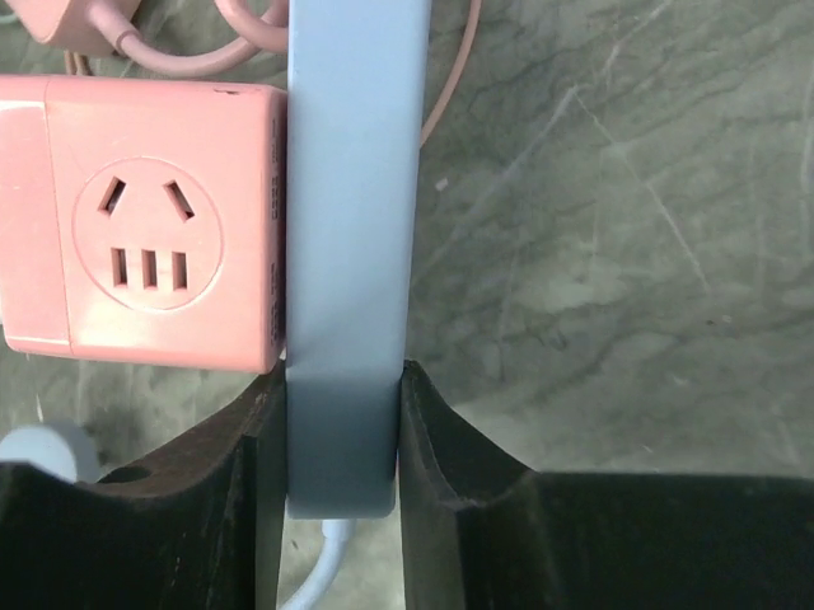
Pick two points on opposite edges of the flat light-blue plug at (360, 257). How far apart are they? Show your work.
Real size ≈ 2.7 cm
Opposite edges: (287, 256), (409, 259)
Apparent size = √((409 - 287)² + (259 - 256)²) = 122 px
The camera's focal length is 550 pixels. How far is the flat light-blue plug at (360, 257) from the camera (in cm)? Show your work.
Depth = focal length × real size / apparent size = 550 × 2.7 / 122 = 12.2 cm
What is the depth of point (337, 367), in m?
0.127
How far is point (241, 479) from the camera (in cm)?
7.8
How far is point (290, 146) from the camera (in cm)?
11.6
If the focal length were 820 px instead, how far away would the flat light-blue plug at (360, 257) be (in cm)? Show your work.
Depth = focal length × real size / apparent size = 820 × 2.7 / 122 = 18.1 cm
